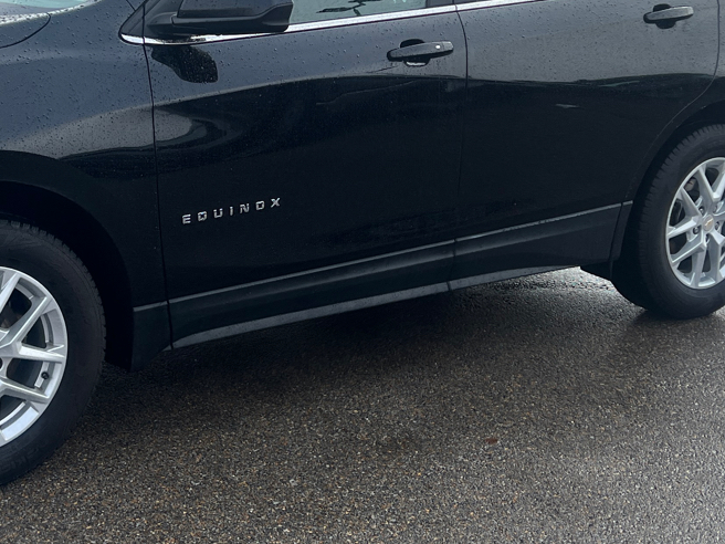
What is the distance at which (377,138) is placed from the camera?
3.89 m

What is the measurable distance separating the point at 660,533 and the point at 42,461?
1696 millimetres

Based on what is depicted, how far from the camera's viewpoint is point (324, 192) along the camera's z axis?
150 inches

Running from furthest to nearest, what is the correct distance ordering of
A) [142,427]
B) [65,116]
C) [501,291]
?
[501,291]
[142,427]
[65,116]

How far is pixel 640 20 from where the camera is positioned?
463 centimetres

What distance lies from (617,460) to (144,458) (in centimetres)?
143

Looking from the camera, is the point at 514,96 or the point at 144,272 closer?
the point at 144,272

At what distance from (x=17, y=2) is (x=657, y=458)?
2383mm

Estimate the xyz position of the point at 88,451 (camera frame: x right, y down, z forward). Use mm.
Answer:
(-821, 536, 3724)

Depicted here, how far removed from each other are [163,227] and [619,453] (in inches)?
62.1

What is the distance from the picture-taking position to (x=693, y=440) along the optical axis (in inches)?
162

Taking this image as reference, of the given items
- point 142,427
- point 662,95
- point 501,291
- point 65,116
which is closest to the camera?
point 65,116

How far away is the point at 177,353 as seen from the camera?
4.60m

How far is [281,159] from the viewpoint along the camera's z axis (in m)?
3.68

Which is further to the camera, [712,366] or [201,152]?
[712,366]

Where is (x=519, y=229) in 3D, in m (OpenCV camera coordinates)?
(0.55, -0.15, 4.44)

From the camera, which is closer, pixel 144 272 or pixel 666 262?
pixel 144 272

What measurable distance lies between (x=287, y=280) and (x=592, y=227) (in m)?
1.39

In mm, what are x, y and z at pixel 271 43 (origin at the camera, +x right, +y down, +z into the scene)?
(-270, -679, 3646)

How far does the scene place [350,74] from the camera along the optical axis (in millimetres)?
3801

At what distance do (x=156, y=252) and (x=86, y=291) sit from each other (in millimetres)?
235

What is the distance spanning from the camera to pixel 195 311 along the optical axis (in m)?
3.66

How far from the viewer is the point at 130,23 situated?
3.43 meters
